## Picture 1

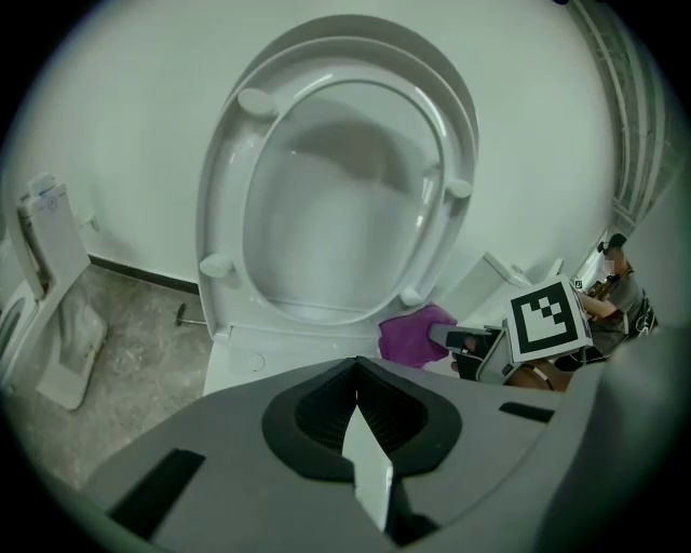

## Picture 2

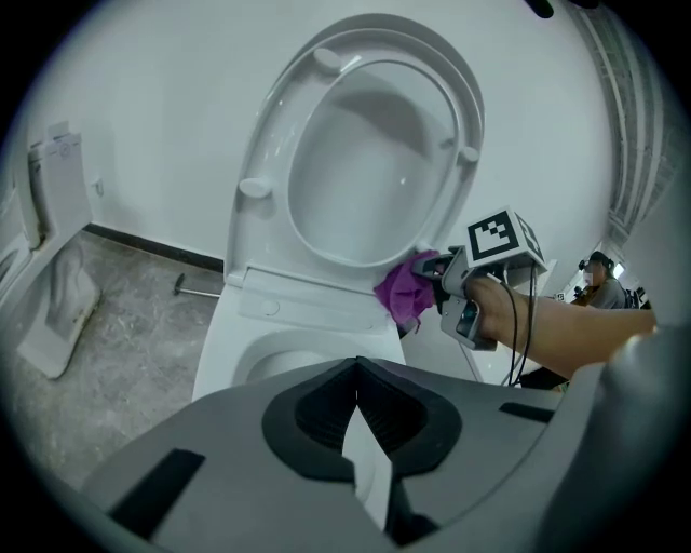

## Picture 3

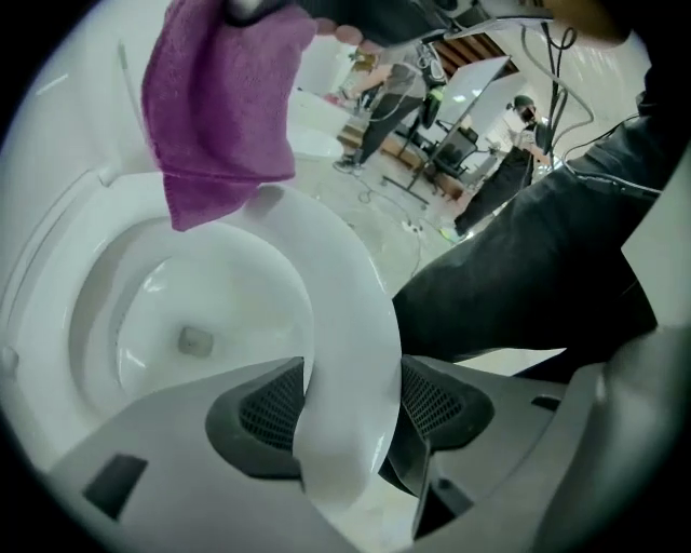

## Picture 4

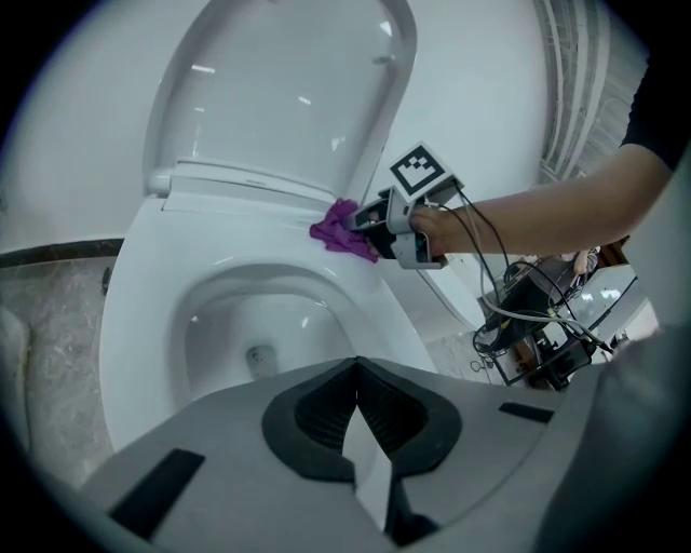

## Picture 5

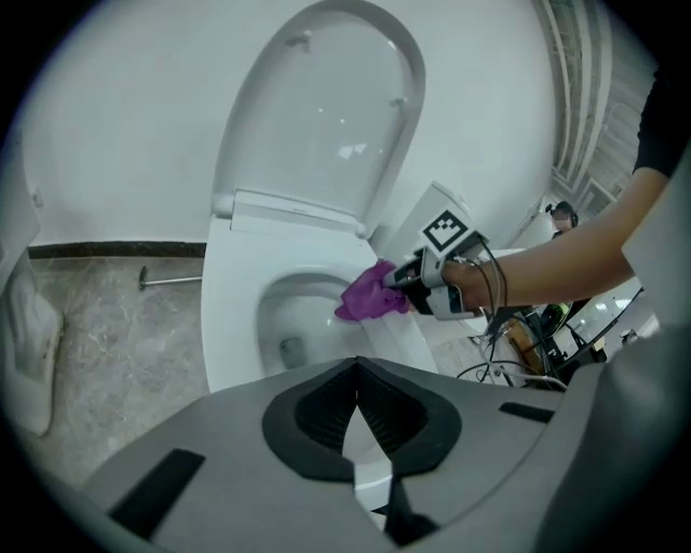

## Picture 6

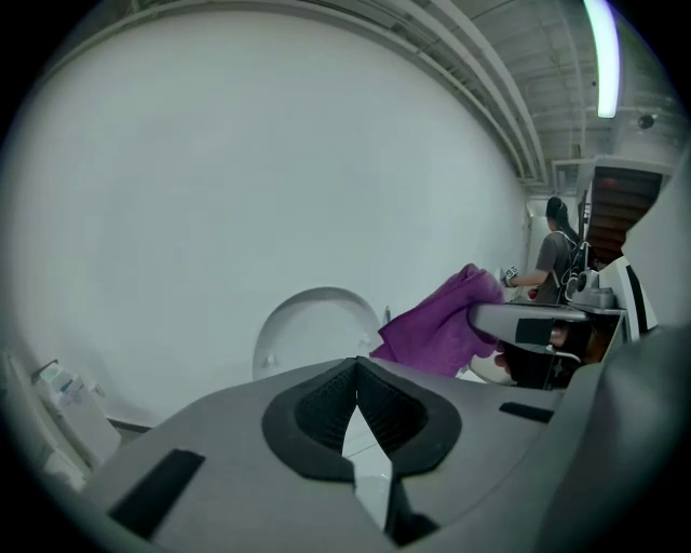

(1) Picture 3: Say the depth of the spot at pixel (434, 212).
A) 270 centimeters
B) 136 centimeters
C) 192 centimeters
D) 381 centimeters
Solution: C
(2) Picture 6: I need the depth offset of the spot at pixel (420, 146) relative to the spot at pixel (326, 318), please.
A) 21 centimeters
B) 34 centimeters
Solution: B
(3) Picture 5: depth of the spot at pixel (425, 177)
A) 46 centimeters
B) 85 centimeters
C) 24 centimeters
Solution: B
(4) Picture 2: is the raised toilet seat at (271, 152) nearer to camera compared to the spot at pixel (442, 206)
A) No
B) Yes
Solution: B
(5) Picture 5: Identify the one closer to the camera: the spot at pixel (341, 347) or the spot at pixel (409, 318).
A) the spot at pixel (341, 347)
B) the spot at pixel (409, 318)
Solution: B
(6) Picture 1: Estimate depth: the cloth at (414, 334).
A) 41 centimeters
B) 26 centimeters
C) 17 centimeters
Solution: B
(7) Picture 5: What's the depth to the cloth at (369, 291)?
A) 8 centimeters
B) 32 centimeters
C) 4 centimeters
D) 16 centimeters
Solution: B
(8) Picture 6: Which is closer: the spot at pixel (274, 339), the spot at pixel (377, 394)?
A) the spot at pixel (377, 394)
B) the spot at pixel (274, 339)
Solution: A
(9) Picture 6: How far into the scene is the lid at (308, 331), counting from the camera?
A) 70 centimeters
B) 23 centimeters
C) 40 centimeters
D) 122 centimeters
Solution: C
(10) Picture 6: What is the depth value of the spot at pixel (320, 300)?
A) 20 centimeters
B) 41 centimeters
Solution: B
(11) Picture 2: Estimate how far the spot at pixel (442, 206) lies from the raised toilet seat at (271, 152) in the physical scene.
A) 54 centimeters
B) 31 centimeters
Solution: B
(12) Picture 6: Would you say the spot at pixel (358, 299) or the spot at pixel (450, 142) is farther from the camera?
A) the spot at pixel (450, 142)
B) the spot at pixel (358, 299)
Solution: A
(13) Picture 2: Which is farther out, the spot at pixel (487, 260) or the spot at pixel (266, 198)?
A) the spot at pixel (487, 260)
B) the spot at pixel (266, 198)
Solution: B
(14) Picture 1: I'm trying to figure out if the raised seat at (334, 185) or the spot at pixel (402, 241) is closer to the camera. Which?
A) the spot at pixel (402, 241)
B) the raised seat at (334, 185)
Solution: B
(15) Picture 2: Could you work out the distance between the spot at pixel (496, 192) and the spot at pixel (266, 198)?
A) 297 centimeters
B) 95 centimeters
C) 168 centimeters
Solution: B
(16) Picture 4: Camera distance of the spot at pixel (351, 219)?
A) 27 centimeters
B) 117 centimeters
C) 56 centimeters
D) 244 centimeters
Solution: A
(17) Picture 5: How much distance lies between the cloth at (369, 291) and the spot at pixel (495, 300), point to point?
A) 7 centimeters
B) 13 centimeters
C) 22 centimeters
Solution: C
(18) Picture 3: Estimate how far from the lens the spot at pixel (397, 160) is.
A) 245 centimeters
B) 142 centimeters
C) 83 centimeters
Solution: A
